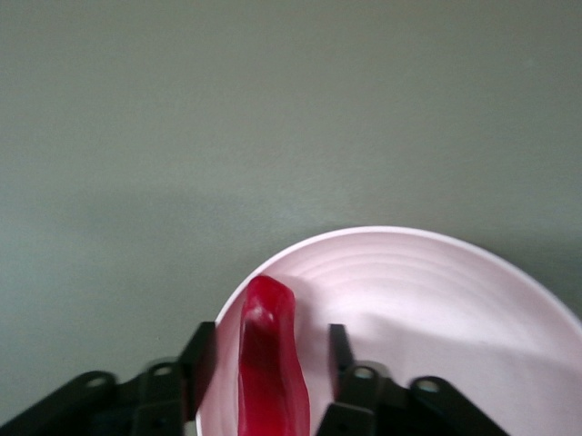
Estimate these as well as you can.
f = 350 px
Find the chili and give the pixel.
268,359

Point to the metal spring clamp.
Not in this picture.

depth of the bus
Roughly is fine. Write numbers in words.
Not found.

